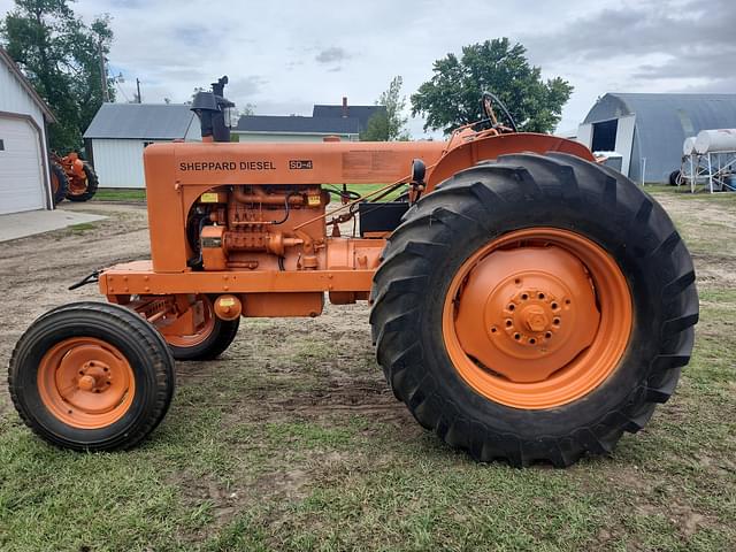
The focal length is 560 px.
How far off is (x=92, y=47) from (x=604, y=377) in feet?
131

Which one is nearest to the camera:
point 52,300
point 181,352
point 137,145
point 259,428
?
point 259,428

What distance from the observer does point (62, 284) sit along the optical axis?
24.9 feet

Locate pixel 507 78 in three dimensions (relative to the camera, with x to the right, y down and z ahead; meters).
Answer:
(8.03, -11.33, 32.16)

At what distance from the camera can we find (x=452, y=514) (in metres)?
2.41

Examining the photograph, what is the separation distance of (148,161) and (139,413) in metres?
1.47

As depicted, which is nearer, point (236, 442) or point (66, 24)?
point (236, 442)

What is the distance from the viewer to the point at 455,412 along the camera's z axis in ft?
8.83

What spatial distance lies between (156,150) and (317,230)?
1068mm

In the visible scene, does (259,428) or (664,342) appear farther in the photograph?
(259,428)

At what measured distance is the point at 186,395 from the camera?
3725mm

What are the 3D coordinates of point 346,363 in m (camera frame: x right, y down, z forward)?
(-0.17, 0.69, 4.36)

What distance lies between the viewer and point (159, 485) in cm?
263

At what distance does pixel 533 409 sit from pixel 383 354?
2.59 feet

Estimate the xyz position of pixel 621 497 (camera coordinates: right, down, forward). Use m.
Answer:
(1.15, 1.01, 2.54)

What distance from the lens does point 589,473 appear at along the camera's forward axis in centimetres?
272

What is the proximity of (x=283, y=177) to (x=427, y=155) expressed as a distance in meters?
0.90

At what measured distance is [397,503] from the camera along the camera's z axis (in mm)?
2482

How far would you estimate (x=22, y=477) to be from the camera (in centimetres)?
269

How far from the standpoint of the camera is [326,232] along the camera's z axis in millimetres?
3584

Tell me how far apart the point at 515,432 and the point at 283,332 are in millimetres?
2922

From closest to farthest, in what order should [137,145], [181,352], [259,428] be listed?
[259,428]
[181,352]
[137,145]
